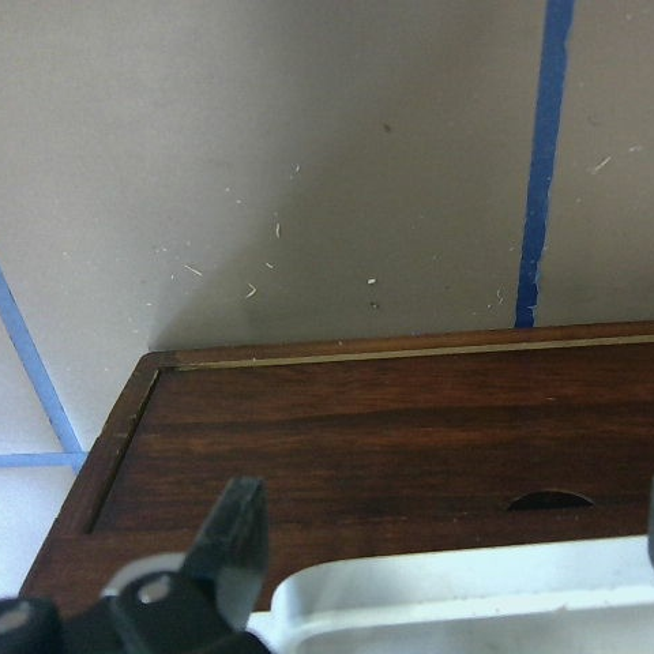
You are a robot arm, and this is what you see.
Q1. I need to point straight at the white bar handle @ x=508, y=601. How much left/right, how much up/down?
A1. Right: 0.019 m, down: 0.058 m.

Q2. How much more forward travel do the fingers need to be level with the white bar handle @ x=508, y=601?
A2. Roughly 0.035 m.

